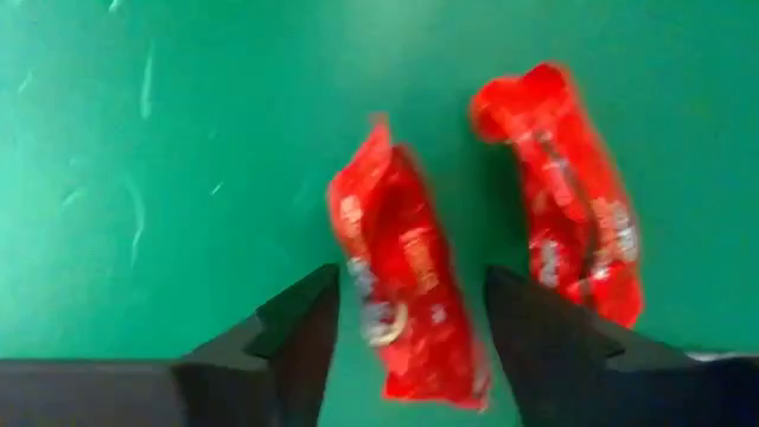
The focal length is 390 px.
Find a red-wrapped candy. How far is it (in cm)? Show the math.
Position in the image: (403, 285)
Endpoints: (360, 148), (441, 401)
Span in pixels = √((441 - 360)² + (401 - 148)²) = 266 px
Real span ≈ 6.9 cm
Distance = focal length × real span / span in pixels = 390 × 6.9 / 266 = 10.1 cm
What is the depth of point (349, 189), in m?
0.09
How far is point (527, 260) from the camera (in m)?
0.12
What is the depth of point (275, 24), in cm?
10.6
